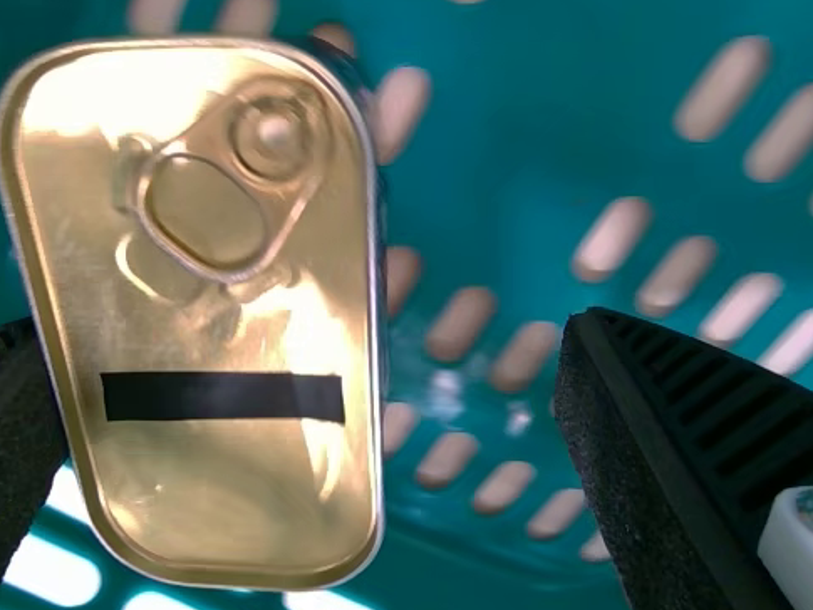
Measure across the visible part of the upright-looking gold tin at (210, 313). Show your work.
True span ≈ 5.1 cm
Edges: (34, 316), (379, 312)
Span in pixels = √((379 - 34)² + (316 - 312)²) = 345 px
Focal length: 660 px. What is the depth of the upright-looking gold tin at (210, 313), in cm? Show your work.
Distance from the camera = focal length · true span / span in pixels = 660 · 5.1 / 345 = 9.8 cm
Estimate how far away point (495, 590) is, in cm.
18.1
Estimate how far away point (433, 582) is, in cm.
17.6
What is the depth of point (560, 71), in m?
0.133
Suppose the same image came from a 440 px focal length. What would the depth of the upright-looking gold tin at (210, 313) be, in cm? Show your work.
Distance from the camera = focal length · true span / span in pixels = 440 · 5.1 / 345 = 6.5 cm
